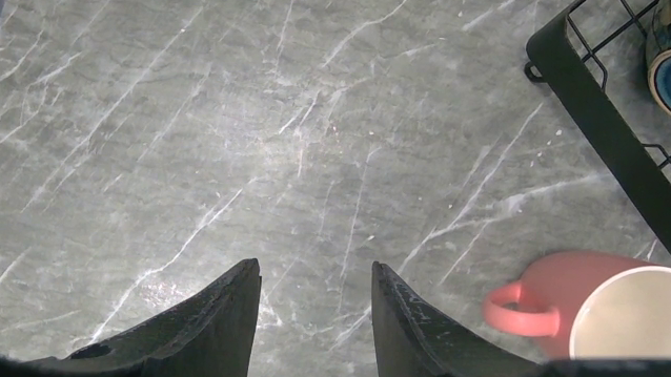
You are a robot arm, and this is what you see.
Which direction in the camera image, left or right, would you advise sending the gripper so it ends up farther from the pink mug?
left
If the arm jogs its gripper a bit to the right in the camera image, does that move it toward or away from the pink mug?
toward
